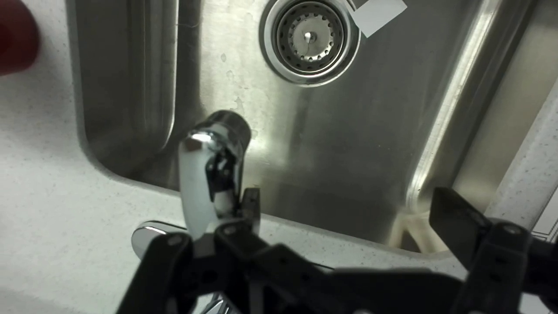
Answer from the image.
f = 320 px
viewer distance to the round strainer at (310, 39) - 40 cm
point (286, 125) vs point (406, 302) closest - point (406, 302)
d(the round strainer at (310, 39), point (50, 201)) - 35 cm
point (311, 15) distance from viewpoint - 39 cm
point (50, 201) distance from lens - 35 cm
